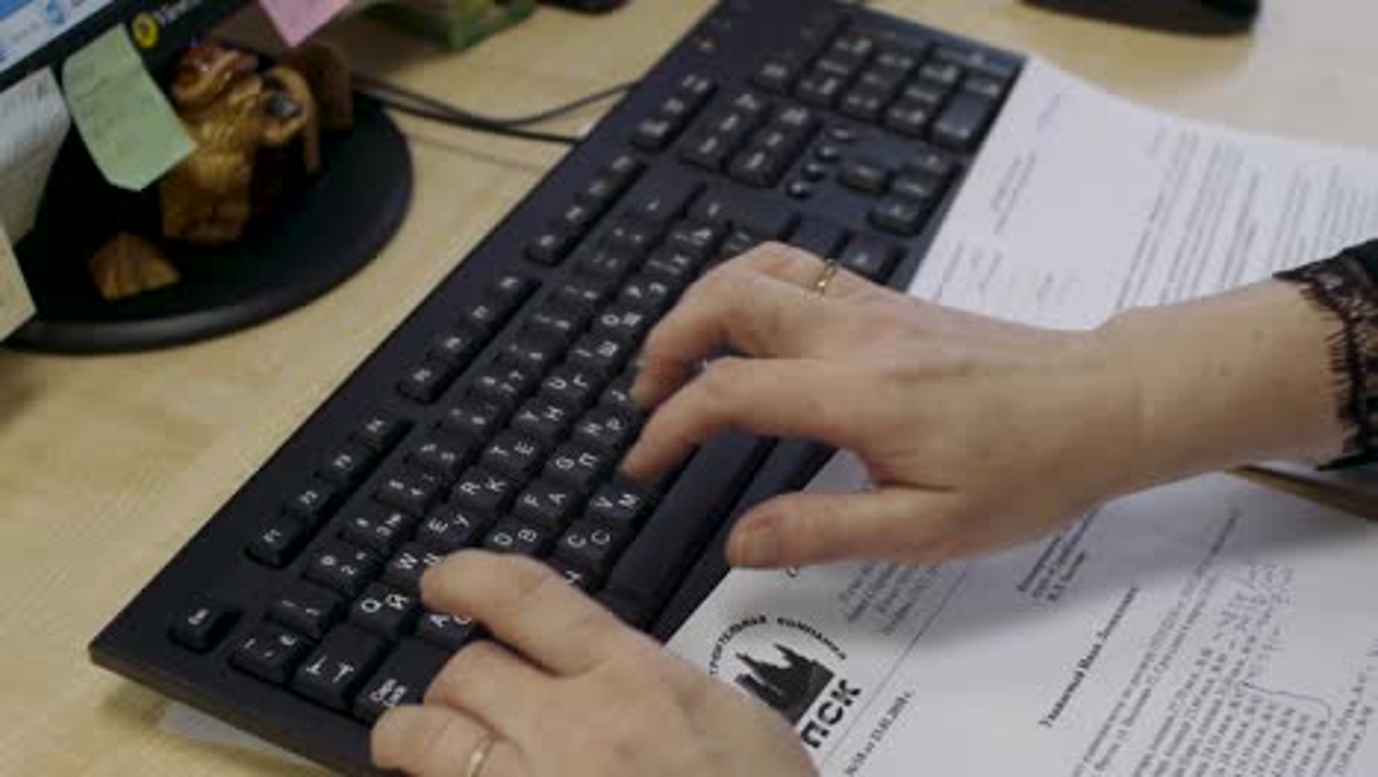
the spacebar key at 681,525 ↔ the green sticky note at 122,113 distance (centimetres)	29.1
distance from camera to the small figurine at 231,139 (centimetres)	100.2
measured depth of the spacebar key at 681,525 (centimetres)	87.5
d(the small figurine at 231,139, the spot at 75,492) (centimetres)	16.4
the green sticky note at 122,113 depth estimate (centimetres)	97.8
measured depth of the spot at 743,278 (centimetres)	90.8
